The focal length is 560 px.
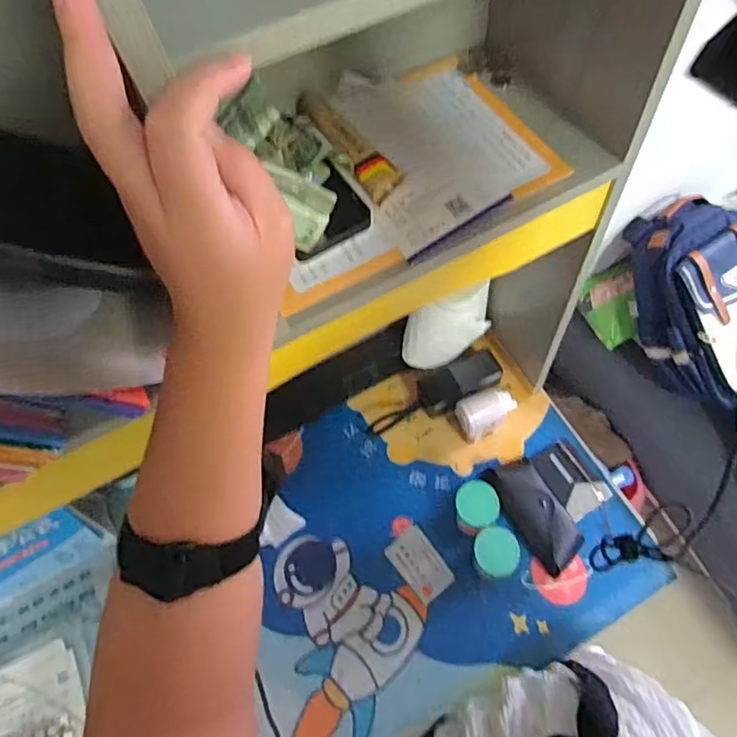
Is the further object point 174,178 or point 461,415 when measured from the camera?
point 461,415

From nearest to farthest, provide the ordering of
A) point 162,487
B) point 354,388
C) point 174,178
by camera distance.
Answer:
point 174,178 → point 162,487 → point 354,388

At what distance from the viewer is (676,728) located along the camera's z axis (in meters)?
0.47

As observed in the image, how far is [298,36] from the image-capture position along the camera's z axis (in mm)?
221

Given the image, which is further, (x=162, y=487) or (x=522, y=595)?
(x=522, y=595)

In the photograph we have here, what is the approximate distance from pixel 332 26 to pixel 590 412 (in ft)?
4.26

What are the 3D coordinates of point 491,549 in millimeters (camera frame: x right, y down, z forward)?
(156, 220, 725)

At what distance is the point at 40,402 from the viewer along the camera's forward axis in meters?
0.35

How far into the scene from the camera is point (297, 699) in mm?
760

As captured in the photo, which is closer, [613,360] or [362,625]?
[362,625]

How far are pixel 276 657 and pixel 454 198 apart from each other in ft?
2.08

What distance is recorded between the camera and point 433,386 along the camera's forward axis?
88.1cm

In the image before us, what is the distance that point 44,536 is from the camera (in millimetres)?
787

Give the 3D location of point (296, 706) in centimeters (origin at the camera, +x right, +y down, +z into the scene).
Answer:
(-8.4, 40.8, 75.7)

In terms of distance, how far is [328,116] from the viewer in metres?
0.45

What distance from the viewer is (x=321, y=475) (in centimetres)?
87.7

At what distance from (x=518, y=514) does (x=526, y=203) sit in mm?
508

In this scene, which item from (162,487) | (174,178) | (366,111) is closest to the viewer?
(174,178)

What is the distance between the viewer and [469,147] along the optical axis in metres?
0.44

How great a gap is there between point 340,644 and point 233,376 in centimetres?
59.9

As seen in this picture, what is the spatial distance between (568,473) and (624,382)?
0.53m

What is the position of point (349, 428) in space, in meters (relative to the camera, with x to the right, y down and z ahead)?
(-0.027, 0.089, 0.896)

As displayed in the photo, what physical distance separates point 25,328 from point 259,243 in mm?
149
